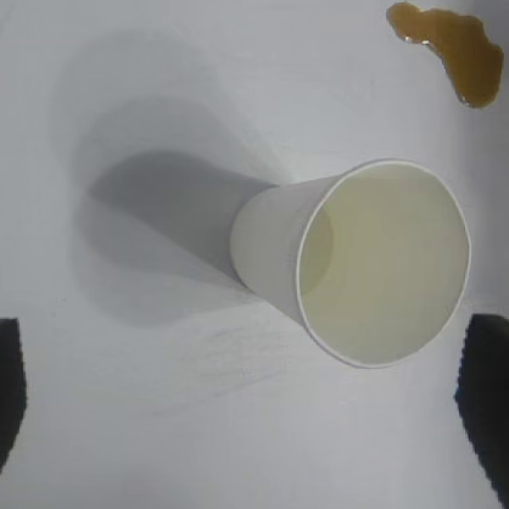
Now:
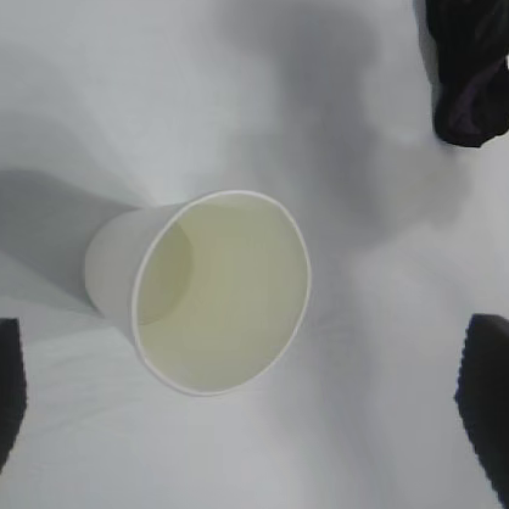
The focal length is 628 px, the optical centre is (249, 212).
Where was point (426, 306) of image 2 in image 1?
out of view
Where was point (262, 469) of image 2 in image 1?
[408, 448]
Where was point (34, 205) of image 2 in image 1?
[183, 184]
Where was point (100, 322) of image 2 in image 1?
[248, 297]
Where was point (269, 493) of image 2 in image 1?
[416, 473]
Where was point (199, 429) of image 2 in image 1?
[344, 406]
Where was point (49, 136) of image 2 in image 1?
[194, 117]
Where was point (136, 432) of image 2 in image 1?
[284, 407]
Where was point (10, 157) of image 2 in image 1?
[159, 138]
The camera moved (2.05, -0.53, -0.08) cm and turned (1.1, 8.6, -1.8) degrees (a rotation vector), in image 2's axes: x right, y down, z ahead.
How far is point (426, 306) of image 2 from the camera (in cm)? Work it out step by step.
In image 1: out of view, so can't triangulate
Depth: about 38.3 cm
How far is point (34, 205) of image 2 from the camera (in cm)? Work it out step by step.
In image 1: (183, 184)
Lens distortion: small
With the camera's turn undone = (183, 184) rotated by (-1.1, -8.6, 1.8) degrees = (86, 192)
Disparity in x = 86 - 34 = 52 px
Pixels from centre = 86 - 249 = -163 px
Depth = (focal length * move right - pixels from centre * move ahead) / disparity = (628 * 2.05 - (-163) * (-0.08)) / 52 = (1287.4 - 13.04) / 52 = 1274.36 / 52 = 24.5 cm
